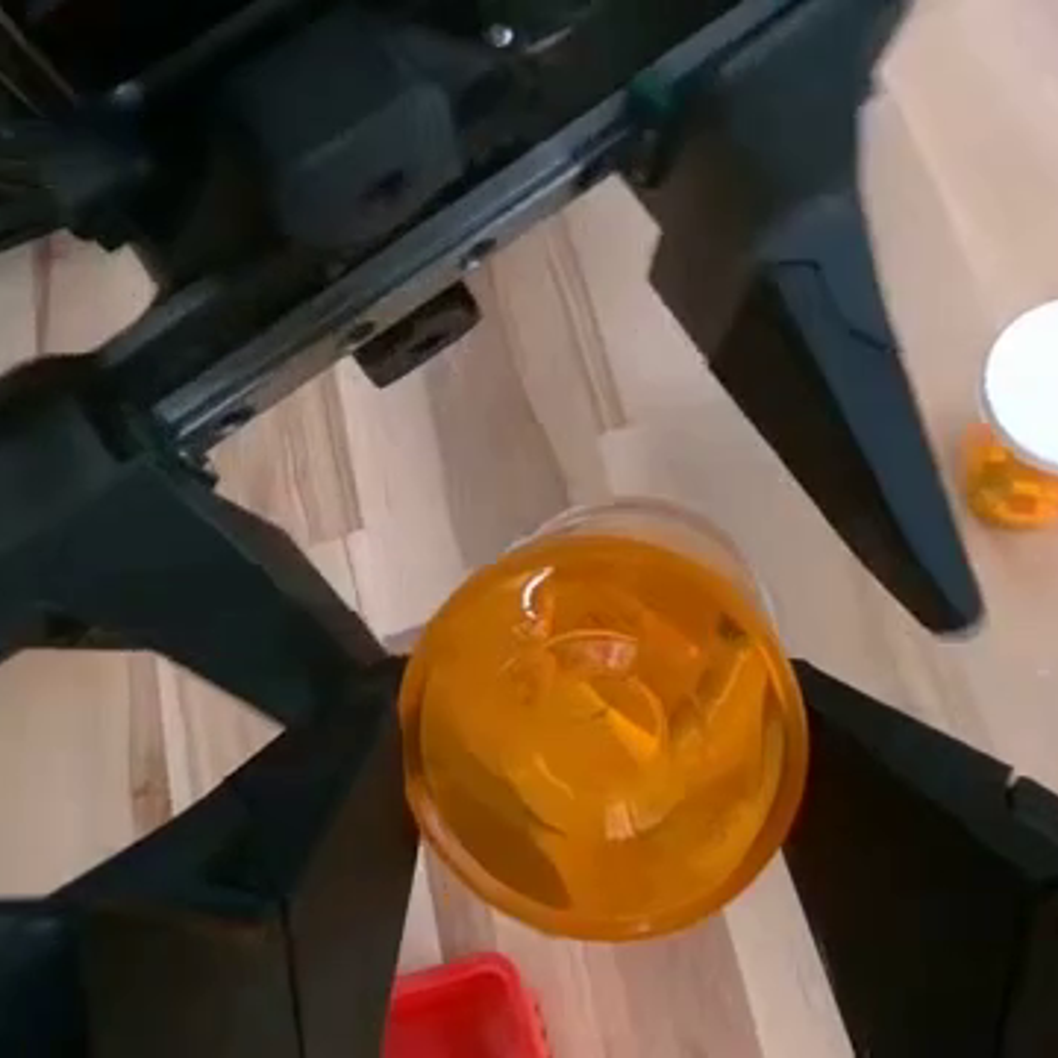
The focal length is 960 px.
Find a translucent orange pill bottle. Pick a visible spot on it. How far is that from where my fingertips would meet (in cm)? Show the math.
Where the fingertips would meet: at (603, 693), depth ~ 10.9 cm
Translucent orange pill bottle: at (603, 721), depth ~ 9.2 cm
Forward = object depth - fingertip depth = 9.2 - 10.9 = -1.7 cm
Right of the fingertips ~ -0.2 cm
Down from the fingertips ~ 0.0 cm
Straight-line distance = sqrt(forward**2 + right**2 + down**2) = sqrt((-1.7)**2 + (-0.2)**2 + 0.0**2) = 1.7 cm
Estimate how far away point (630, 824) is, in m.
0.090
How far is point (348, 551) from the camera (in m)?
0.343
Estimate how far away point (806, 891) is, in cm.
9.3
